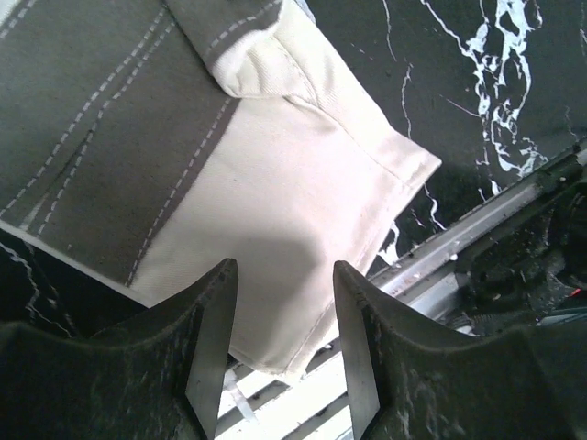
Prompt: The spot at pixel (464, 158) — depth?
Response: 202 mm.

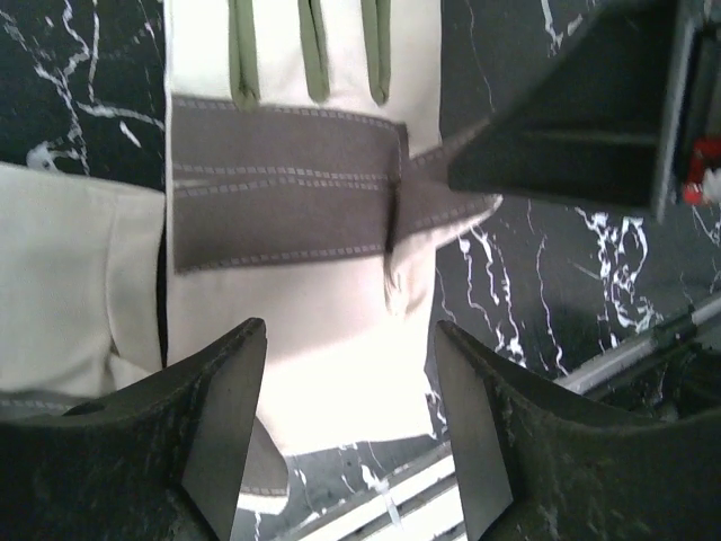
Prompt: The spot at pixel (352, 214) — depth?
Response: 214 mm.

